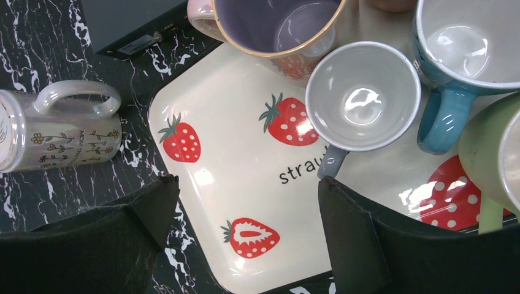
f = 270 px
Input: Would it be a mistake to say the blue-handled mug at (465, 46) is farther from the camera than the green mug at (490, 138)?
1) no
2) yes
Output: 1)
Input: When rendering a z-buffer whose values increase with distance from the camera, which has the larger value, the blue-handled mug at (465, 46) or the green mug at (490, 138)?
1) the green mug
2) the blue-handled mug
Output: 2)
Input: When the gripper slides sideways to push the green mug at (490, 138), which side of the gripper leads, right or left, from the camera's view?
1) right
2) left
Output: 1)
